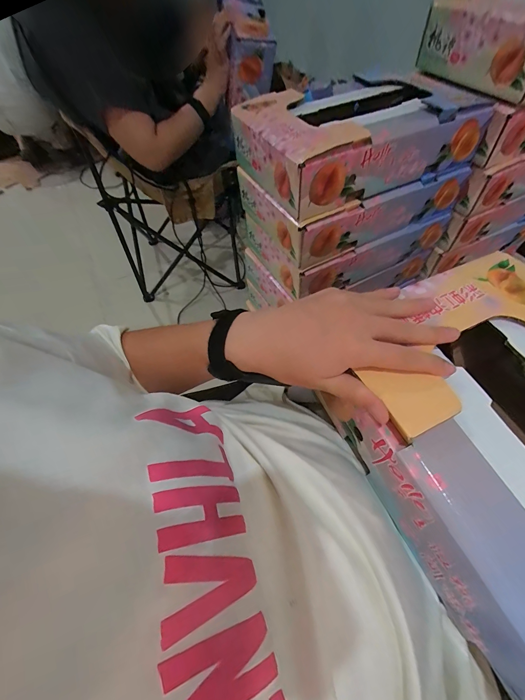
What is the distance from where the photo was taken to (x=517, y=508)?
21.4 centimetres

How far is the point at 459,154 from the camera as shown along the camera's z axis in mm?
613

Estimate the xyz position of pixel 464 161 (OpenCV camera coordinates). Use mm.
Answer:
(406, -378, 635)

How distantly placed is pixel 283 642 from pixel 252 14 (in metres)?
1.051

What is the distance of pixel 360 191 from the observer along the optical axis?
21.92 inches

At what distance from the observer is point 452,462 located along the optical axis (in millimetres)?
232

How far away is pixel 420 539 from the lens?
25.3 cm

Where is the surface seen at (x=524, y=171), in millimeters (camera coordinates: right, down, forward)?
(573, -391, 692)

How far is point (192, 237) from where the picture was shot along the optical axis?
3.486ft

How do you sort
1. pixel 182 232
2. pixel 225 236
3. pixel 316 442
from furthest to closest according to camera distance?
pixel 225 236
pixel 182 232
pixel 316 442

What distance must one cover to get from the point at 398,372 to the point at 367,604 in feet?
0.543

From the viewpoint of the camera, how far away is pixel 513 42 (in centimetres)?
53.6

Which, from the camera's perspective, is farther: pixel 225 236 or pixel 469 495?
pixel 225 236

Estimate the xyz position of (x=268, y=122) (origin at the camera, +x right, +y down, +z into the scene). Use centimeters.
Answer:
(1.0, -39.3, 54.5)

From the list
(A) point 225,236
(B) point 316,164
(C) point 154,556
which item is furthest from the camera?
(A) point 225,236

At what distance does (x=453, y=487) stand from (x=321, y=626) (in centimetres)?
12.7

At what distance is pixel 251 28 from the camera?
72.1 cm

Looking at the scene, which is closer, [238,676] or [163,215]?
[238,676]

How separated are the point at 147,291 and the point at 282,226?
0.831 metres

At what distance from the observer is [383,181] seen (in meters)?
0.563

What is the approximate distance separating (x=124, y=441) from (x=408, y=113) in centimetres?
69.0

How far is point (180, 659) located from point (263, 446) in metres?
0.139

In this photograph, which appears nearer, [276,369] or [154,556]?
[154,556]
